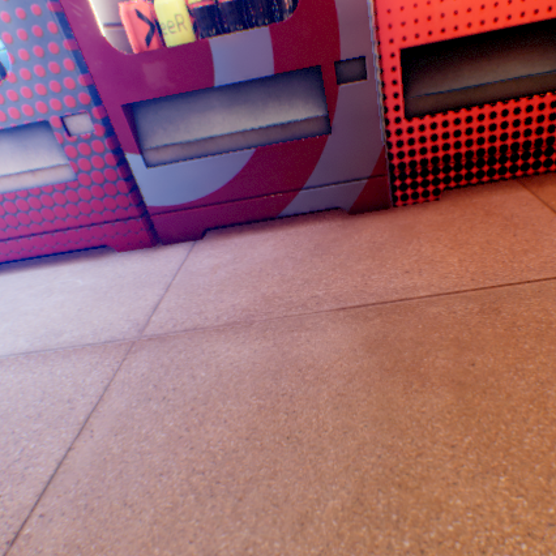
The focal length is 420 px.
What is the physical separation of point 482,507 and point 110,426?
89cm

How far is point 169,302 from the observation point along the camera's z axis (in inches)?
63.2

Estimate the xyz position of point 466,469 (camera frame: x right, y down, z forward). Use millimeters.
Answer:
(360, 364, 752)

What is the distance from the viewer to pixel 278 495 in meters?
0.82

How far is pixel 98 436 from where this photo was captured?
3.57ft

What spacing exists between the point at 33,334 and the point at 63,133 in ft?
2.80

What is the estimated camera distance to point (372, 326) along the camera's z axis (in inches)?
46.6

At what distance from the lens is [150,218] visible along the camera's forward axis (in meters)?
2.11

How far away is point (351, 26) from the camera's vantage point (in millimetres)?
1538

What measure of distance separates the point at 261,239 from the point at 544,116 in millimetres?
1292

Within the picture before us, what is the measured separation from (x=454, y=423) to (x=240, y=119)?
1.46 metres

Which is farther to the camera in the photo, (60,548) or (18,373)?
(18,373)

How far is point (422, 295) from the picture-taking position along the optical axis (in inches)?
49.3

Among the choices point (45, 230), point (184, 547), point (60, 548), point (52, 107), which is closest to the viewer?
point (184, 547)

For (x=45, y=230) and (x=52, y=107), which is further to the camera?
(x=45, y=230)

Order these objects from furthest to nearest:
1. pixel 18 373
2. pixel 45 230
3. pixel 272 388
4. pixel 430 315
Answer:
pixel 45 230, pixel 18 373, pixel 430 315, pixel 272 388

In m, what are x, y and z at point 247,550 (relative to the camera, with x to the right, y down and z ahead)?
(-0.05, 0.48, 0.74)

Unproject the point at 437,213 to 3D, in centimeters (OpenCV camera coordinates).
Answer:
(69, -28, 172)

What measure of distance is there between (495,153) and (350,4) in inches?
32.6

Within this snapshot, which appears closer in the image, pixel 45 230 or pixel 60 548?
pixel 60 548

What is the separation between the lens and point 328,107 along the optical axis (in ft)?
5.54

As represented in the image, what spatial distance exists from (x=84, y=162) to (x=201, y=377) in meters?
1.26

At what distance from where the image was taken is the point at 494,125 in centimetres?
165
